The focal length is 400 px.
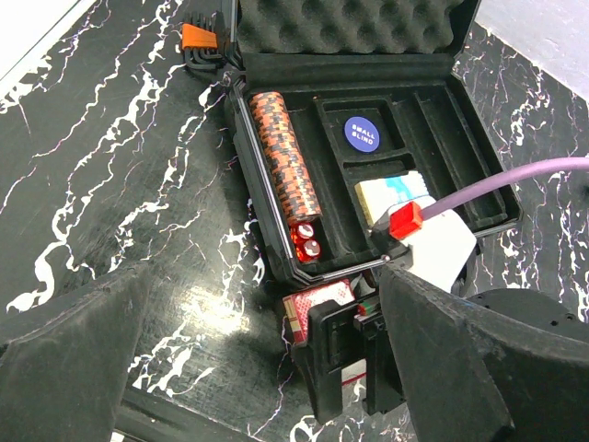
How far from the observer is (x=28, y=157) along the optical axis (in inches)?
13.05

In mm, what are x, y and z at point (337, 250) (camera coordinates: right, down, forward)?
(43, 30, 411)

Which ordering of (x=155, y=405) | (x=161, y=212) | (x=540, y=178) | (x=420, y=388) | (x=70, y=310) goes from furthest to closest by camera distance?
(x=540, y=178) > (x=161, y=212) > (x=155, y=405) > (x=420, y=388) > (x=70, y=310)

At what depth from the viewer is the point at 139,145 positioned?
14.79 inches

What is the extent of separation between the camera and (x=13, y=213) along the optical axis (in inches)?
12.30

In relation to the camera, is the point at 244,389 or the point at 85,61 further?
the point at 85,61

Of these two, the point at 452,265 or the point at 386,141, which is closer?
the point at 452,265

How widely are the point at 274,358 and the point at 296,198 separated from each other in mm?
148

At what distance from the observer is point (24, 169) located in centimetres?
32.7

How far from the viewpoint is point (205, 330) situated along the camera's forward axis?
34.5cm

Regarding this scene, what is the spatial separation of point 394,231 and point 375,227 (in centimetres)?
2.0

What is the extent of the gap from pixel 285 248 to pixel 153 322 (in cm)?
12.9

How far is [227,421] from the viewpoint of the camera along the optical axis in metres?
0.33

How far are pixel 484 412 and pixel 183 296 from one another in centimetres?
30.0

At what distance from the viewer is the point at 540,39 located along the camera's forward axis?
26.97 inches

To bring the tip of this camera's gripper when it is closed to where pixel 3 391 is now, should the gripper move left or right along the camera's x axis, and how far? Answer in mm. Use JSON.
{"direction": "left", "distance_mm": 39}

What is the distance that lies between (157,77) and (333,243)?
0.827ft

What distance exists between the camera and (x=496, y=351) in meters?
0.08

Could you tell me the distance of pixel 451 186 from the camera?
494 millimetres

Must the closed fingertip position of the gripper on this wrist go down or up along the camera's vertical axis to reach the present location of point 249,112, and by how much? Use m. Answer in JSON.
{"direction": "up", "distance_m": 0.123}

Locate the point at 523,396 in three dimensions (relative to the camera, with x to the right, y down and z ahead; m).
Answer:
(0.039, 0.030, 0.069)

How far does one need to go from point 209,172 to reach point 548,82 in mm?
639

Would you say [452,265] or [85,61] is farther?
[85,61]

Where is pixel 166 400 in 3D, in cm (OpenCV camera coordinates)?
(-10.4, 14.5, 31.4)

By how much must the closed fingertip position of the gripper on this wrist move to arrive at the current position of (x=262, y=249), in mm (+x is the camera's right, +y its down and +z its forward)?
(-20, 9, 243)

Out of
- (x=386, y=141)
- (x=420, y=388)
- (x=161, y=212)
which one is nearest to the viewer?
(x=420, y=388)

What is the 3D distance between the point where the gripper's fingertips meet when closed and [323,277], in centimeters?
20.6
